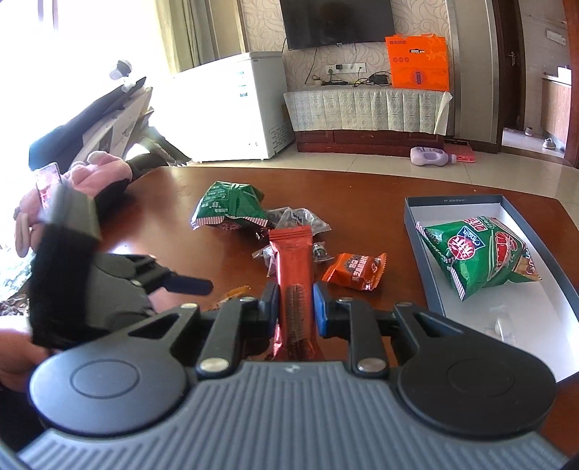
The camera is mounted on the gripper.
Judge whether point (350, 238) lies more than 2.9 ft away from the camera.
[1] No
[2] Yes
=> [1] No
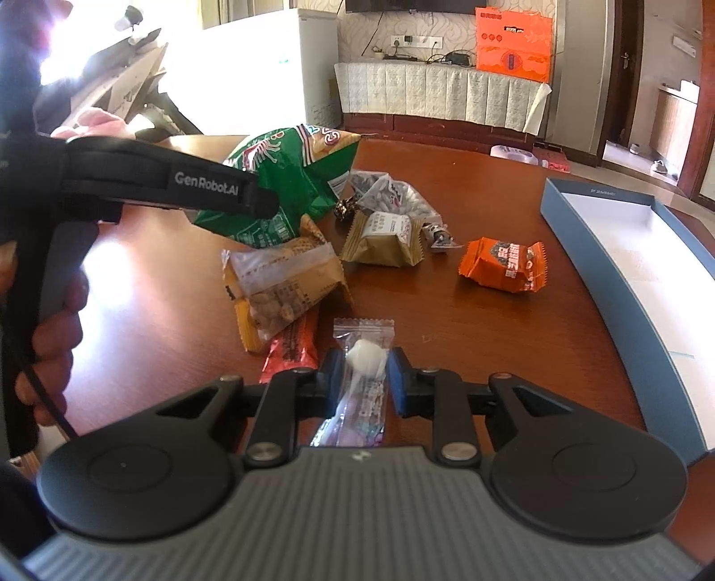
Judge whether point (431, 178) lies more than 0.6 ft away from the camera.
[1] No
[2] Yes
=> [2] Yes
